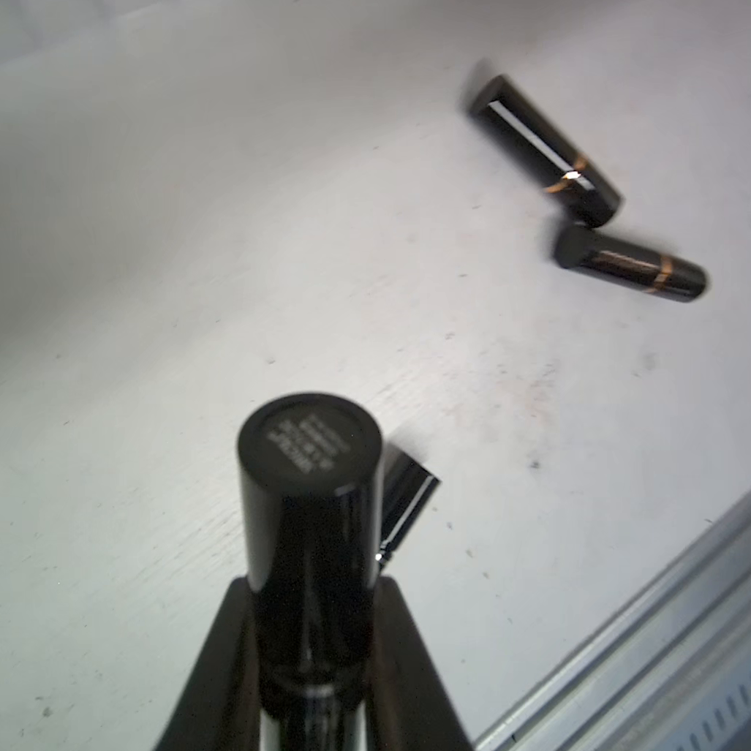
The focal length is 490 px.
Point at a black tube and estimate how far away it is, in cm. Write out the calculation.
Position in the image: (504, 110)
Opposite edges: (481, 89), (611, 217)
Span in pixels = sqrt((611 - 481)**2 + (217 - 89)**2) = 182 px
True span ~ 8.0 cm
Depth = focal length * true span / span in pixels = 490 * 8.0 / 182 = 21.5 cm
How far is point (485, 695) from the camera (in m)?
0.252
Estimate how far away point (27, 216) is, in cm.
17.1
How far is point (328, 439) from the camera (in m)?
0.066
